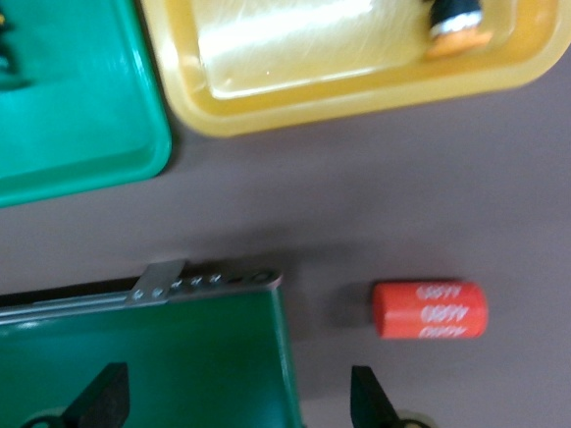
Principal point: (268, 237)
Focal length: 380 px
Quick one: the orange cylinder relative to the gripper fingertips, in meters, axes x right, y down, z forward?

(0.137, -0.002, 0.139)

